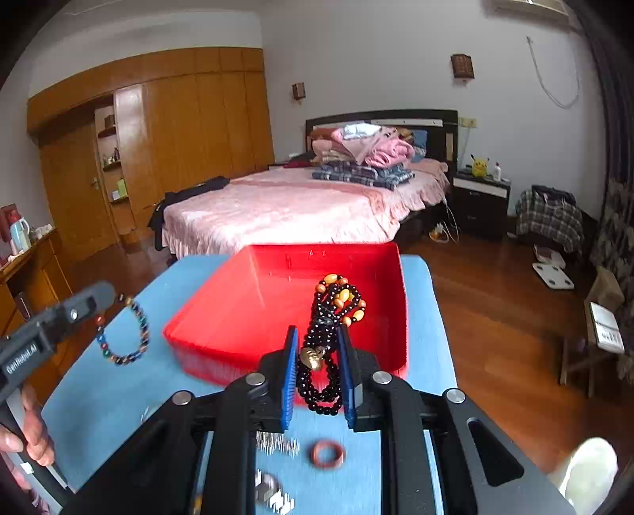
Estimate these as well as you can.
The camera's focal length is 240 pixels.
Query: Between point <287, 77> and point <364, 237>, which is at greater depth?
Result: Seen from the camera, of point <287, 77> and point <364, 237> the further one is point <287, 77>.
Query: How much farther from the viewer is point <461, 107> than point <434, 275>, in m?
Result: From the camera, point <461, 107> is more distant than point <434, 275> by 0.25 m.
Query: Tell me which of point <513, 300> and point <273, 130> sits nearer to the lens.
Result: Of point <273, 130> and point <513, 300>, the one nearer the lens is point <513, 300>.
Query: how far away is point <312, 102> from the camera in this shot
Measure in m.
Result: The range from the camera to point <312, 102> is 2.63 m.
